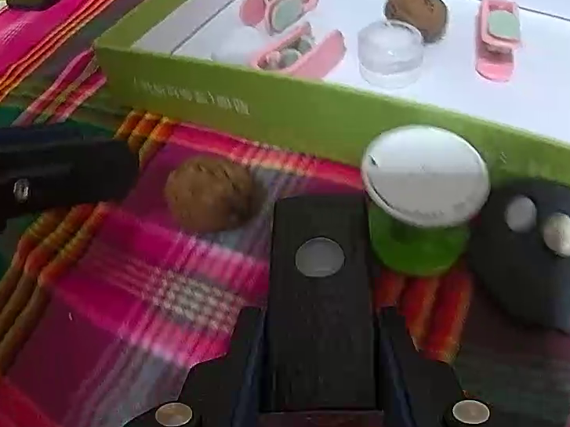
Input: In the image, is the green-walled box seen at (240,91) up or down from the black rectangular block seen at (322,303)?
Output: Up.
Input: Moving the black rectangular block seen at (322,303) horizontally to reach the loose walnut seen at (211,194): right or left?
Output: Left.
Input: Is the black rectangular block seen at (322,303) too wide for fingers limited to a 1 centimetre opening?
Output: Yes.
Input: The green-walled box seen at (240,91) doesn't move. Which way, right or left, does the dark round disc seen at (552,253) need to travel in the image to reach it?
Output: Left.
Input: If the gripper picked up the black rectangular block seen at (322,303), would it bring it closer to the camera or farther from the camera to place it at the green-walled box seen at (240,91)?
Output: Farther.
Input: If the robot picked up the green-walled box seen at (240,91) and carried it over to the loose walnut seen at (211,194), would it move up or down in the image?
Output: Down.
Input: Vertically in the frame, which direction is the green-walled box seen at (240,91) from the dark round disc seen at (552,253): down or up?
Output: Up.
